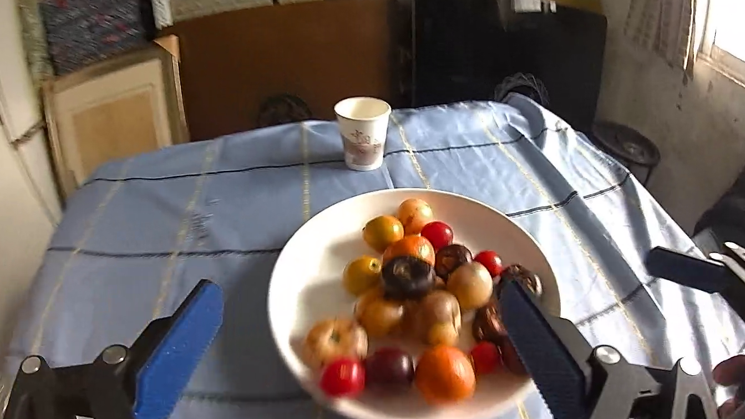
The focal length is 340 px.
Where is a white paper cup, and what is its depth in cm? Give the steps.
Pixel: (361, 132)
Edges: (362, 96), (362, 171)
Apparent size = 171 - 96 = 75 px
Physical size: about 10.3 cm
Depth = focal length * physical size / apparent size = 340 * 10.3 / 75 = 46.7 cm
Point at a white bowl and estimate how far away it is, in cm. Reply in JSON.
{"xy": [305, 267], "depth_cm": 30.3}
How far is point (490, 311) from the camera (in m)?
0.251
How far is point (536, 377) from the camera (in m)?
0.076
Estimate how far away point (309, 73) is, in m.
1.181
